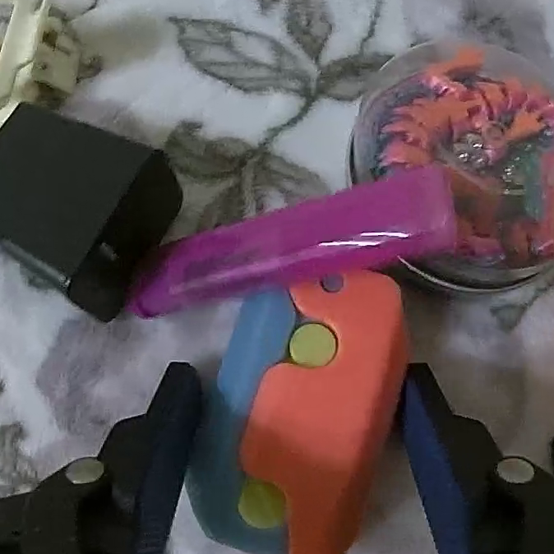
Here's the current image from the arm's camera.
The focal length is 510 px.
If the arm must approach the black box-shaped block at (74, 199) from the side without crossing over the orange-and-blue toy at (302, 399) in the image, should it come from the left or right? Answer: Left
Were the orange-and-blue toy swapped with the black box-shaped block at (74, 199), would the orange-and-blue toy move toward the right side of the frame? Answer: No
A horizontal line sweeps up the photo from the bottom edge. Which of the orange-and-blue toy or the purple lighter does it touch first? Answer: The orange-and-blue toy
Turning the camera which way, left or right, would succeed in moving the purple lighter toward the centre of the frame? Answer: Right
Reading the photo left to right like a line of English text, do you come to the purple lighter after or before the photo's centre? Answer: After
